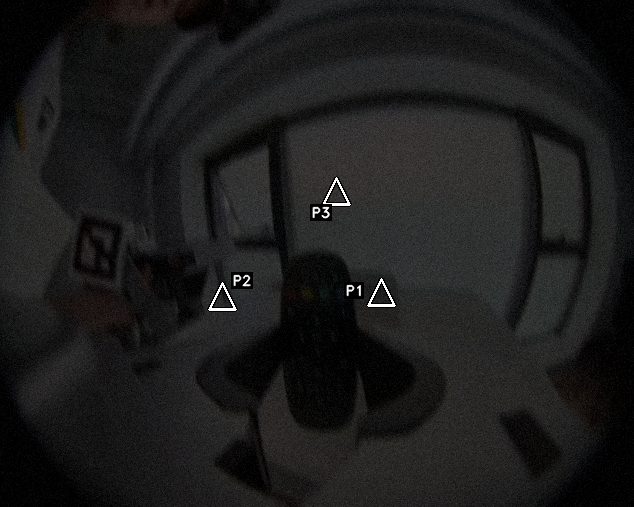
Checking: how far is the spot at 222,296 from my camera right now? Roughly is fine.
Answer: Roughly 145 cm from the viewpoint.
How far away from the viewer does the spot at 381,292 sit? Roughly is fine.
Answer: I'd say 36 cm.
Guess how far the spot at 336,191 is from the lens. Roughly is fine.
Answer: Its depth is about 87 cm.
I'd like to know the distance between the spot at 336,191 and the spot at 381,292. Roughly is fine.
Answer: 70 cm
